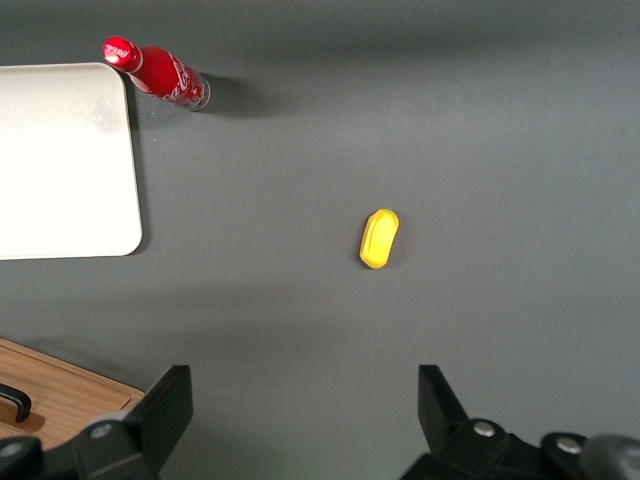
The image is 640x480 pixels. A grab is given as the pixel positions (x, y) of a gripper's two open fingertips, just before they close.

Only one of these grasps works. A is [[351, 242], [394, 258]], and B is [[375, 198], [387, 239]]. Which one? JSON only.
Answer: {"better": "A", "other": "finger_hits_object"}

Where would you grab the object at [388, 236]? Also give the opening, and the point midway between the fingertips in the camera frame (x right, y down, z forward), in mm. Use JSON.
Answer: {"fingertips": [[356, 232], [395, 242]], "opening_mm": 57, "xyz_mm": [73, -5, 546]}

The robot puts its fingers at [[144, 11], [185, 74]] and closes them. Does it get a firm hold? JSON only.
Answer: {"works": false, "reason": "misses"}

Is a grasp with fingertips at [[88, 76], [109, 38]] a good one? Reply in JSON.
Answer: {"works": false, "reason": "slips"}

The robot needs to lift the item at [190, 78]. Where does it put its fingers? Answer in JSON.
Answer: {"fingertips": [[114, 24], [150, 99]]}

